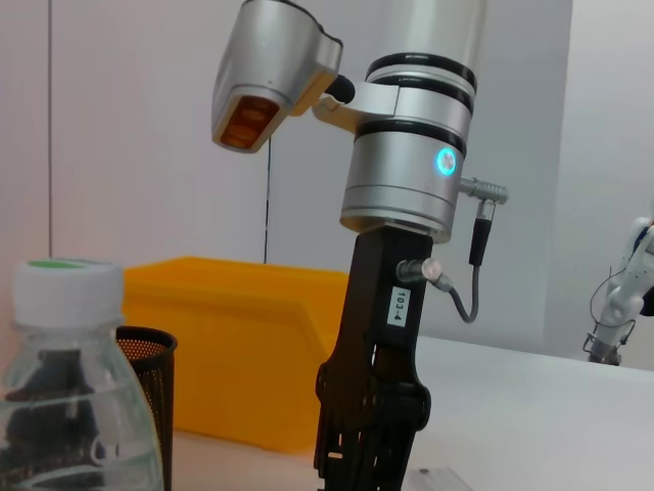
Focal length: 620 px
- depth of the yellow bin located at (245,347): 0.460 m
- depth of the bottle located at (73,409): 0.189 m
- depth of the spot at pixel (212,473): 0.433 m
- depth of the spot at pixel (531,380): 0.674 m
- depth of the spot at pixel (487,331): 0.824 m
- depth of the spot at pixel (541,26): 0.772 m
